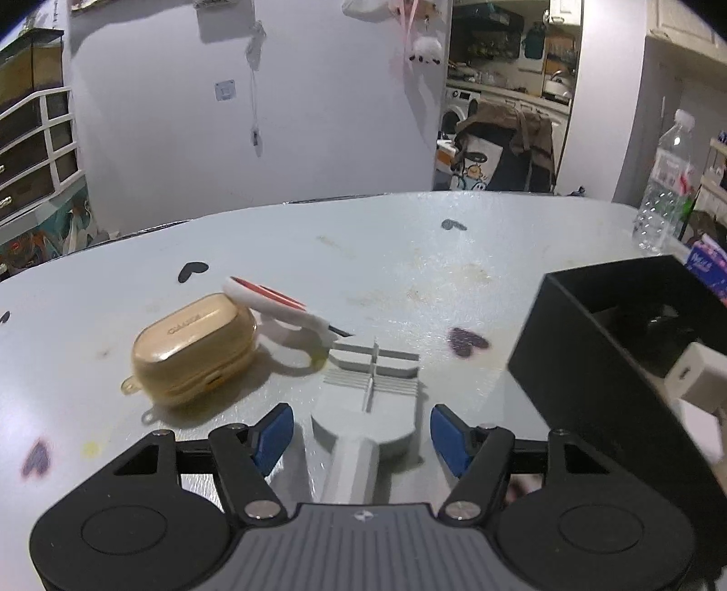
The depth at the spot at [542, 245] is 32.6 cm.
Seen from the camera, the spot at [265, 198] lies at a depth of 96.6 cm.
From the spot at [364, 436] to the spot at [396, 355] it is 5.3 cm.
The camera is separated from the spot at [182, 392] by 15.5 cm.
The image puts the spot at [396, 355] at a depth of 17.6 cm.
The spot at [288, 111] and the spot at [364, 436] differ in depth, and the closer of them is the spot at [364, 436].
